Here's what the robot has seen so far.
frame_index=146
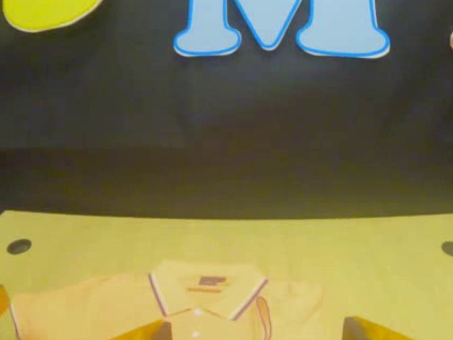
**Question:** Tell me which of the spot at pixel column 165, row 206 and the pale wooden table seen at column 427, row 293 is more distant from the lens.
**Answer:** the spot at pixel column 165, row 206

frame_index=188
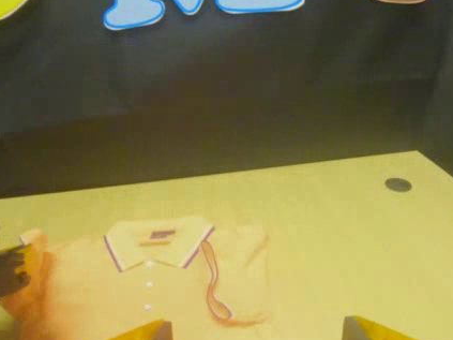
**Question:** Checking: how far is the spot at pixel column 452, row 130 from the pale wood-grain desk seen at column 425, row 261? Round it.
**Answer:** 17 inches

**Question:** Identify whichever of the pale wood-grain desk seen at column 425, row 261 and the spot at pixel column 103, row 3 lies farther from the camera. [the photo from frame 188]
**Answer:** the spot at pixel column 103, row 3

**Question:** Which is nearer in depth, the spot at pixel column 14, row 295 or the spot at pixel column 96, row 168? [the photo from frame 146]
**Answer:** the spot at pixel column 14, row 295

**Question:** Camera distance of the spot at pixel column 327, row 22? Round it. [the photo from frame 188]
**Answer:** 21 inches

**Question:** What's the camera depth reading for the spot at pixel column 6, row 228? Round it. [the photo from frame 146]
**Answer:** 24 inches

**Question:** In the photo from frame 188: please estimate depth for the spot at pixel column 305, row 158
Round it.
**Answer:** 28 inches

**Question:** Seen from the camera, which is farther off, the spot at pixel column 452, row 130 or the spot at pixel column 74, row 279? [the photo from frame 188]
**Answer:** the spot at pixel column 452, row 130

